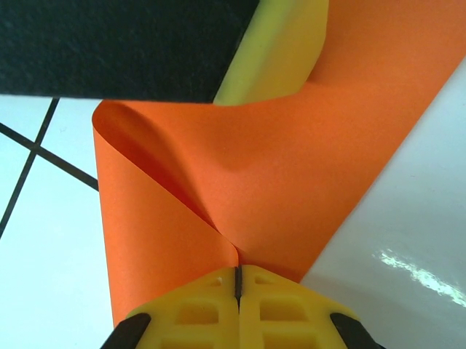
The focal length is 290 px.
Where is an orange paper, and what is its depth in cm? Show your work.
Pixel: (261, 178)
Endpoints: (104, 233), (443, 83)
Span in the image = √((443 − 104)² + (233 − 83)²) = 371 px
Actual span ≈ 12.3 cm
Depth = focal length × actual span ÷ span in the image = 290 × 12.3 ÷ 371 = 9.6 cm
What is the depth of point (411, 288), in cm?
8.3
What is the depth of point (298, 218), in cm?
9.2
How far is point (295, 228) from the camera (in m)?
0.092
